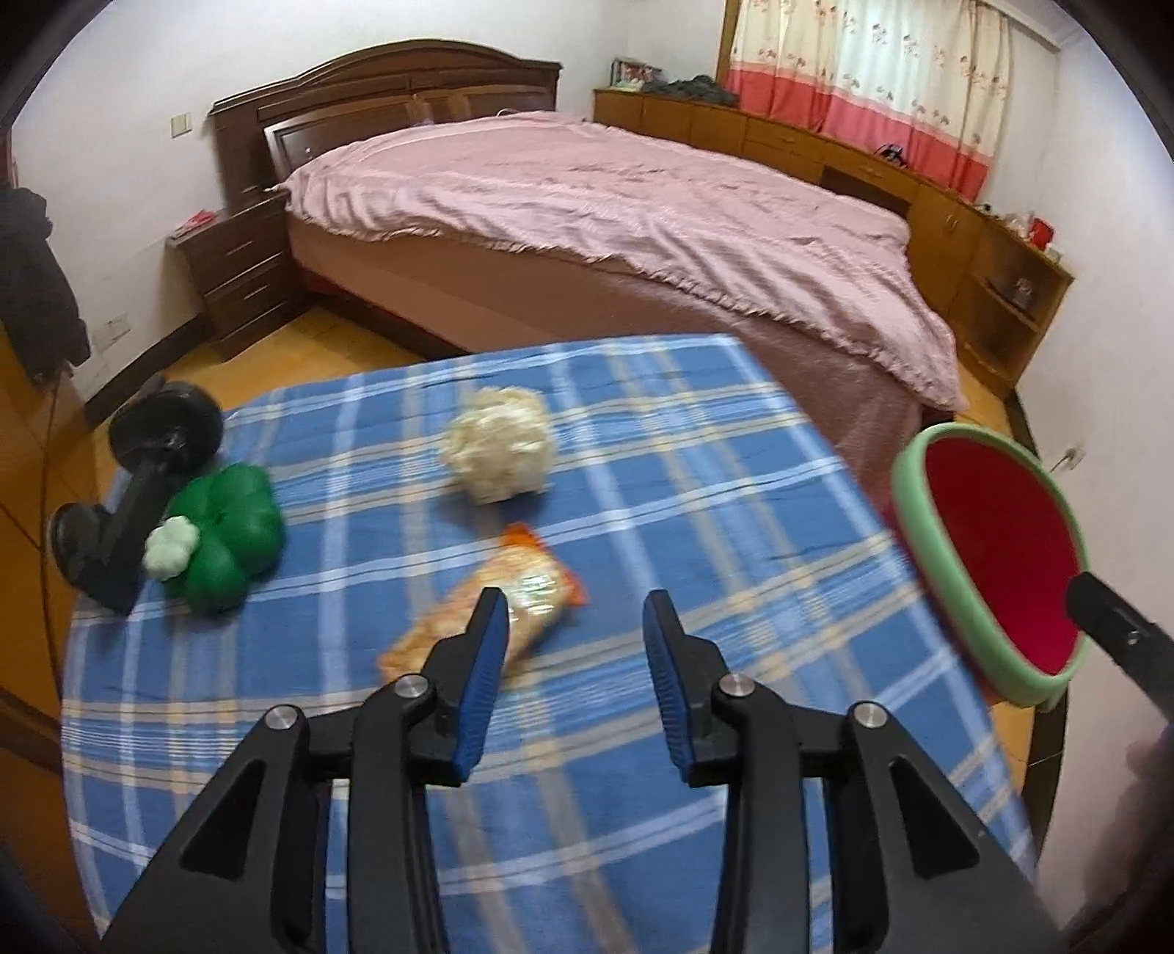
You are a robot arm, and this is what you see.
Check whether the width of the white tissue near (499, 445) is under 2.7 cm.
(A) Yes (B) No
B
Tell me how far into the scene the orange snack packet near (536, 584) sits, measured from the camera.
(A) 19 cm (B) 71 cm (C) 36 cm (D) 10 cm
A
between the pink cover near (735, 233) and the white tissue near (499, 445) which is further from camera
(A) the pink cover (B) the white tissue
A
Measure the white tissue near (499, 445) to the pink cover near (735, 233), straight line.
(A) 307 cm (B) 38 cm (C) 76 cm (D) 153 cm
C
